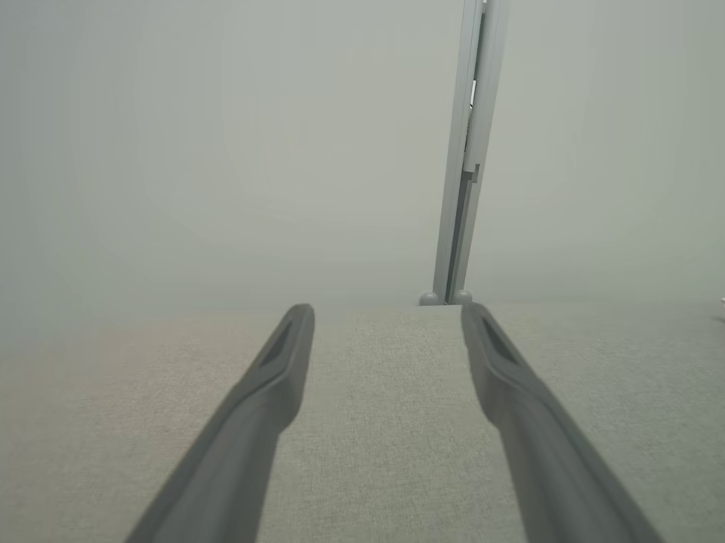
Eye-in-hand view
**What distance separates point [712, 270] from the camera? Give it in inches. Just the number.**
30.1

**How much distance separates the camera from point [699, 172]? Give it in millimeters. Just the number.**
674

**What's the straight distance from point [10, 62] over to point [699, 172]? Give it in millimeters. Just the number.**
1200

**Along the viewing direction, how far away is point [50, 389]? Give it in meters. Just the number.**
0.307

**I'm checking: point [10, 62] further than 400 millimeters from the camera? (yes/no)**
Yes

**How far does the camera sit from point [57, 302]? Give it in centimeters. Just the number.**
72.8

